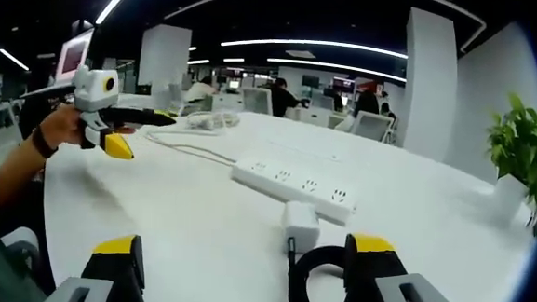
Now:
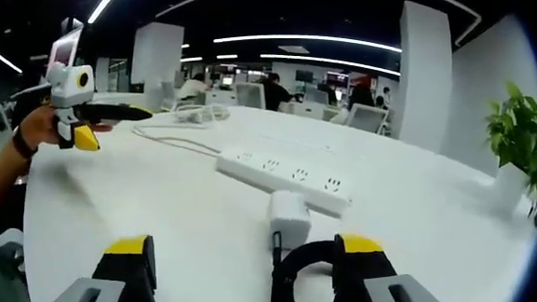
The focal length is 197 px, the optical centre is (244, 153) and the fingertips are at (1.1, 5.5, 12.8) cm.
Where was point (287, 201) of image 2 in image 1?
[300, 211]
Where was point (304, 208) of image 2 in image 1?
[315, 216]
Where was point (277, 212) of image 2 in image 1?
[292, 221]
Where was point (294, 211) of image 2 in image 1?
[306, 219]
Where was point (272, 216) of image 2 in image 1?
[287, 224]
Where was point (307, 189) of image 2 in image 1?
[318, 199]
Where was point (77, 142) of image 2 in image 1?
[107, 148]
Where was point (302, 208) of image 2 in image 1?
[313, 217]
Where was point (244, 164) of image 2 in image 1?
[258, 174]
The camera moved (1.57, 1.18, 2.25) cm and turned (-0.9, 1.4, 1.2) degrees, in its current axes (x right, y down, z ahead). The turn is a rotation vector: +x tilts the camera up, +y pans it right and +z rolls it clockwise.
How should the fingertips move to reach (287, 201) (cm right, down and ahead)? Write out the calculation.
In image 1: (300, 211)
Lens distortion: small
With the camera's turn undone = (300, 211) rotated by (0.9, -1.4, -1.2) degrees = (296, 206)
Shift in x = 296 − 287 = 9 px, too small to triangulate
Estimated depth ≈ 16.6 cm
Right of the camera ≈ 3.8 cm
Down from the camera ≈ 4.2 cm
From the fingertips = (right, down, depth) − fingertips = (3.8, 4.2, 16.6) − (1.1, 5.5, 12.8) = (2.7, -1.3, 3.8) cm
Between the fingers? no
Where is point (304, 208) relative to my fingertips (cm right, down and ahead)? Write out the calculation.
In image 1: (315, 216)
Lens distortion: small
With the camera's turn undone = (315, 216) rotated by (0.9, -1.4, -1.2) degrees = (311, 211)
Shift in x = 311 − 304 = 7 px, too small to triangulate
Estimated depth ≈ 15.9 cm
Right of the camera ≈ 5.2 cm
Down from the camera ≈ 4.7 cm
From the fingertips = (right, down, depth) − fingertips = (5.2, 4.7, 15.9) − (1.1, 5.5, 12.8) = (4.1, -0.8, 3.1) cm
Between the fingers? no
